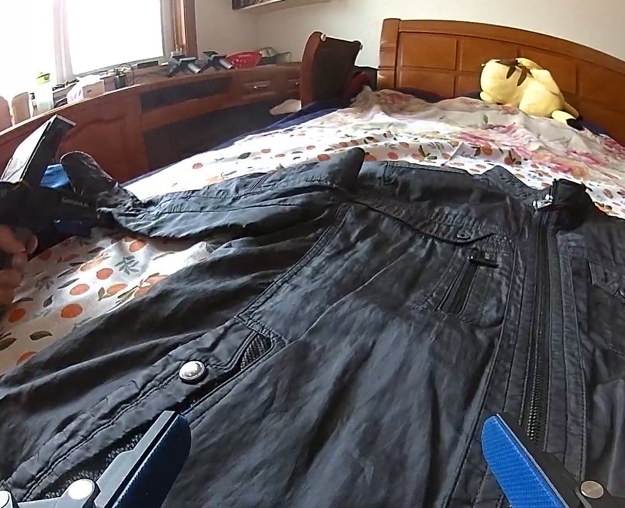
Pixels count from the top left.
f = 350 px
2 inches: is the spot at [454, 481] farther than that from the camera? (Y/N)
Y
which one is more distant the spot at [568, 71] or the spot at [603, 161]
the spot at [568, 71]
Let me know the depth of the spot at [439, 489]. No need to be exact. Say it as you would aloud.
five inches
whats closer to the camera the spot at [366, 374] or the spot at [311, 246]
the spot at [366, 374]
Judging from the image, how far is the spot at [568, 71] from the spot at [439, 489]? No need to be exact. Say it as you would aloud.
seventy-two inches
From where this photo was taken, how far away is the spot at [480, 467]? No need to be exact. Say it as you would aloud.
five inches
